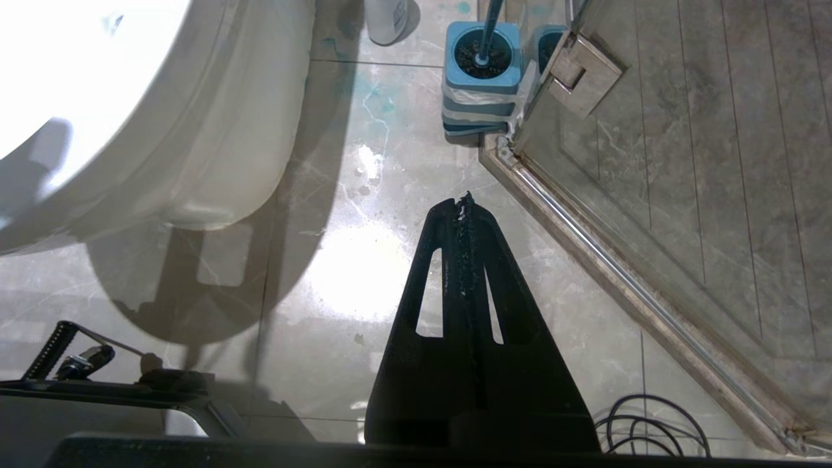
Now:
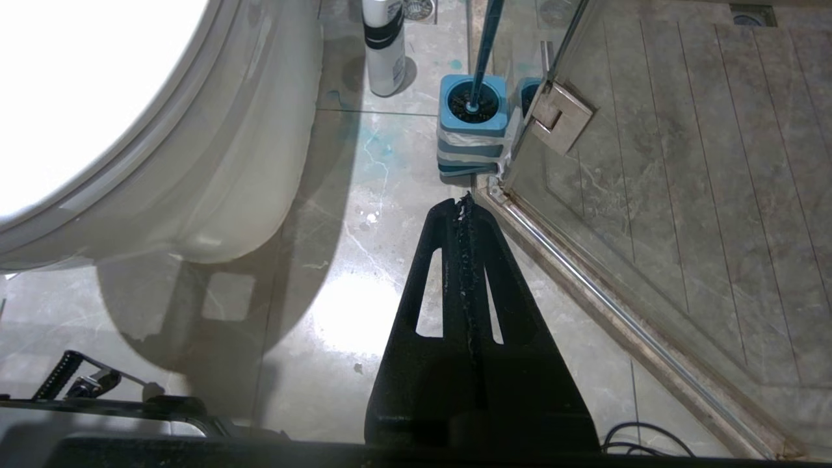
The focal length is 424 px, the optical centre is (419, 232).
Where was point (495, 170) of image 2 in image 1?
[505, 130]
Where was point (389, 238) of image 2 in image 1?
[391, 203]
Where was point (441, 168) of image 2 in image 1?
[446, 127]
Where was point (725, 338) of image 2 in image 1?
[745, 315]
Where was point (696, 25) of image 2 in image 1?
out of view
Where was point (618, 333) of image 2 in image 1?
[629, 304]
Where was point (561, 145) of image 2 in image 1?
[582, 107]
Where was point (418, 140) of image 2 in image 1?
[422, 94]
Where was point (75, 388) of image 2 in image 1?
[65, 367]
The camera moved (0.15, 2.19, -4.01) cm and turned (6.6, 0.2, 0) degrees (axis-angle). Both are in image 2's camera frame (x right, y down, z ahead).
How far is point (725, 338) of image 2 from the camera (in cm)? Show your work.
In image 1: (745, 315)
Lens distortion: small
Without the rotation = (745, 315) rotated by (-6.6, -0.2, 0) degrees = (752, 367)
Disparity in y = 367 − 338 = 29 px
Pixels from centre = 367 − 232 = 135 px
Depth = (focal length × move down − pixels from centre × move ahead) ÷ disparity = (424 × 2.19 − 135 × (-4.01)) ÷ 29 = (928.56 − (-541.35)) ÷ 29 = 1469.91 ÷ 29 = 50.7 cm
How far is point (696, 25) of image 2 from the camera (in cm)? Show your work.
In image 1: out of view, so can't triangulate
Depth ≈ 32.0 cm
